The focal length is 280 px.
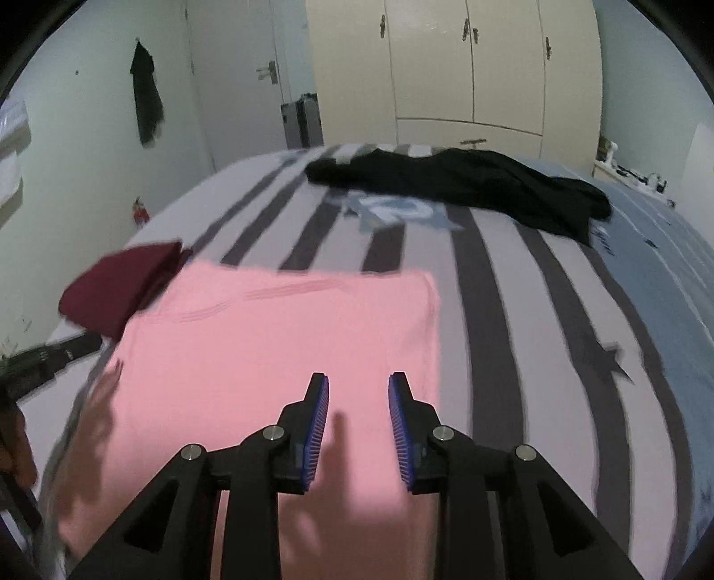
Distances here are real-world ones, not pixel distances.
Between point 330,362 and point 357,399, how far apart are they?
0.035m

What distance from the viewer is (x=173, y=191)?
5.467 feet

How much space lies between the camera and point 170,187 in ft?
5.315

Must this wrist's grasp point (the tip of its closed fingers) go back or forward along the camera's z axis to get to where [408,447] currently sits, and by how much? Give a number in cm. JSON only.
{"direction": "back", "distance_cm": 5.5}

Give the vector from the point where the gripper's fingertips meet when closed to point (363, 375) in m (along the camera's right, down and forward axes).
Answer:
(0.004, 0.008, 0.055)

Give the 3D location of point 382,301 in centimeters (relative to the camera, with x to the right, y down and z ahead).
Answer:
(2.2, -0.7, 23.5)

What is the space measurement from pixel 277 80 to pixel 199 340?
6.858 ft

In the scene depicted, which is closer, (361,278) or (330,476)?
(330,476)

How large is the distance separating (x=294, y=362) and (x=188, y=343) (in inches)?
4.28

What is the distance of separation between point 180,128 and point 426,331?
2433 mm

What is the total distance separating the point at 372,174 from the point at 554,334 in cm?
37.4

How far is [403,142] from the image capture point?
121.4 cm

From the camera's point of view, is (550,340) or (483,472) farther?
(550,340)

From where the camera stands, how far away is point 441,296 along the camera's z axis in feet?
0.822

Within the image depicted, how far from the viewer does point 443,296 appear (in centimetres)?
24.9

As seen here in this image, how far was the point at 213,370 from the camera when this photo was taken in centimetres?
19.5

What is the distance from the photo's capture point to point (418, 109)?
3.529 feet

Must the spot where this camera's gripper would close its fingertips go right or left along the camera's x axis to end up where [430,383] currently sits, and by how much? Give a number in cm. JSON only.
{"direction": "right", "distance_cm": 4.9}

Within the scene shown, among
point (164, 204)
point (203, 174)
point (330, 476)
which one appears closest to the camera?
point (330, 476)

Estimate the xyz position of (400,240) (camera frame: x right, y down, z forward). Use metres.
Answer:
(0.055, -0.086, 0.330)

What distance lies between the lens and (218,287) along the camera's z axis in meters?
0.270

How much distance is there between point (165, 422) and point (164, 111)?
234.8 centimetres

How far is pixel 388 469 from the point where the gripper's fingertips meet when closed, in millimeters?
57

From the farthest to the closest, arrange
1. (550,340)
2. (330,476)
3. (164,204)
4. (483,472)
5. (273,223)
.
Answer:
(164,204) → (273,223) → (550,340) → (330,476) → (483,472)

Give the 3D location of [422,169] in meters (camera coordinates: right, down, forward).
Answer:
(0.115, -0.242, 0.421)

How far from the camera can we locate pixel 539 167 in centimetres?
56.7

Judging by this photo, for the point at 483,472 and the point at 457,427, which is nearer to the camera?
the point at 483,472
